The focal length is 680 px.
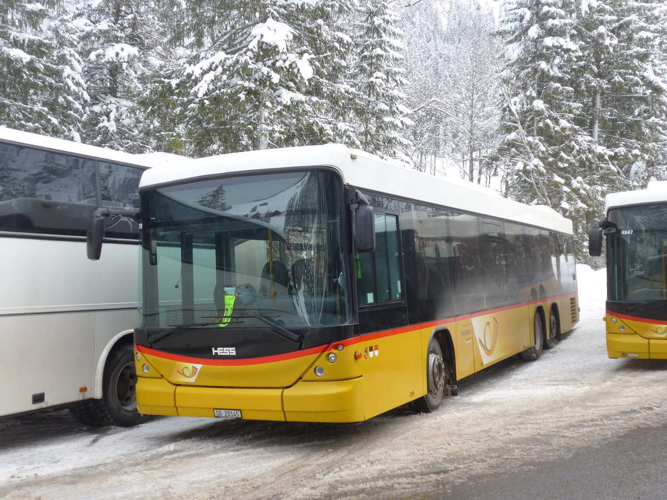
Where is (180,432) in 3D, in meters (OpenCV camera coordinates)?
(-1.81, 2.17, 8.13)

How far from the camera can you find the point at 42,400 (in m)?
7.68

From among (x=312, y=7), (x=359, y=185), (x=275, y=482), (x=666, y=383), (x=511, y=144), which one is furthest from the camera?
(x=511, y=144)

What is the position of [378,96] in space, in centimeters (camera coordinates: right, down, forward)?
(166, -568, 2539)

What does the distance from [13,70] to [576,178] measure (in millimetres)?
27474

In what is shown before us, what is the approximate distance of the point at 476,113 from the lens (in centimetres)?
4131

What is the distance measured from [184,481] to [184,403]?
1.25 m

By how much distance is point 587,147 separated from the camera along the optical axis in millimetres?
35875

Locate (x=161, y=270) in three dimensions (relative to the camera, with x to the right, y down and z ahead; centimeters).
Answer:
(-182, 22, 723)

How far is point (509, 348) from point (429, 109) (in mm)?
23002

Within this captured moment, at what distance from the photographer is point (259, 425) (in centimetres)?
823

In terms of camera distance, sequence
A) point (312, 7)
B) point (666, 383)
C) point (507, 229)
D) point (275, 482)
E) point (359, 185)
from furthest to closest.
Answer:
point (312, 7)
point (507, 229)
point (666, 383)
point (359, 185)
point (275, 482)

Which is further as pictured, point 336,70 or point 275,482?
point 336,70

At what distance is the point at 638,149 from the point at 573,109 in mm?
4549

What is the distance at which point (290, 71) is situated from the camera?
55.8ft

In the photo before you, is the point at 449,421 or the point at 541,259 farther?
the point at 541,259

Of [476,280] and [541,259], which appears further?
[541,259]

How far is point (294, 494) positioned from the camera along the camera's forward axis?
208 inches

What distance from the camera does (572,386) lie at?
998 cm

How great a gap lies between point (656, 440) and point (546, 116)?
102ft

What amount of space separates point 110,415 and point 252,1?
1291cm

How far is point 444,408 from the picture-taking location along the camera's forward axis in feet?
28.7

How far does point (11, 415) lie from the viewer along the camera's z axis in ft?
24.1
